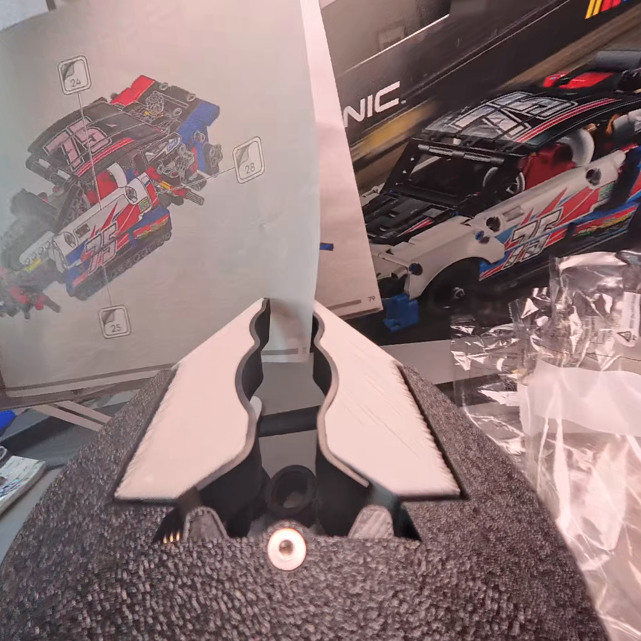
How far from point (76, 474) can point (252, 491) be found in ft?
0.12

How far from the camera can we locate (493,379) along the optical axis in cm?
29.2

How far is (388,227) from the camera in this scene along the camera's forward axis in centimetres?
31.0

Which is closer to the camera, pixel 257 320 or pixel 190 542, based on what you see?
pixel 190 542

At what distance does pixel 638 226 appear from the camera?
264mm

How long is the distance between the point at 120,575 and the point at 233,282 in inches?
5.03

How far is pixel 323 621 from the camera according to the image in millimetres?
43

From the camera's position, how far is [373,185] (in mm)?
291

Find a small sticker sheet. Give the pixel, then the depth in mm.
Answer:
(2, 484), 403 mm

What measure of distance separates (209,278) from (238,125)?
0.07 m

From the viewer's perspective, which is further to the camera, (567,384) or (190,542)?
(567,384)

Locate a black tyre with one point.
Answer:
[291, 492]

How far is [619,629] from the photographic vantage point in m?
0.14

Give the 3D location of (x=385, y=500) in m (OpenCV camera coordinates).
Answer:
(0.012, 0.035, 0.064)

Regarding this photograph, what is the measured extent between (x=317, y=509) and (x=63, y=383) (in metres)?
0.19

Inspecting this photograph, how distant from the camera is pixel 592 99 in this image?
23.0 centimetres

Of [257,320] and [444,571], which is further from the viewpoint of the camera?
[257,320]

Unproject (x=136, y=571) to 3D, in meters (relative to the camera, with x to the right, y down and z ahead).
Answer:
(-0.027, 0.037, 0.045)

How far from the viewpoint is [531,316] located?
0.28 m
